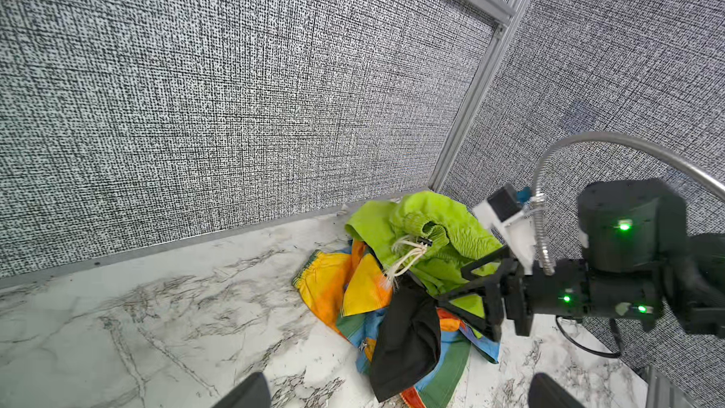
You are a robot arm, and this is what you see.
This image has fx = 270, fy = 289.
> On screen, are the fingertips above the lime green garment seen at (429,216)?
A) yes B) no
B) no
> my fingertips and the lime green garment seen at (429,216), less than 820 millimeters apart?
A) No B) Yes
B) Yes
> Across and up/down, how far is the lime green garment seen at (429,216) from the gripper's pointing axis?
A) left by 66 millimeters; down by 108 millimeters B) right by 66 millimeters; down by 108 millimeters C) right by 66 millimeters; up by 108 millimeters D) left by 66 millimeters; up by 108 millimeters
B) right by 66 millimeters; down by 108 millimeters
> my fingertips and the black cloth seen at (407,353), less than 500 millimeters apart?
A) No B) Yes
B) Yes
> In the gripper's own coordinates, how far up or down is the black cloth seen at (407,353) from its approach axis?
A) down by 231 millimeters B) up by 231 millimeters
A) down by 231 millimeters
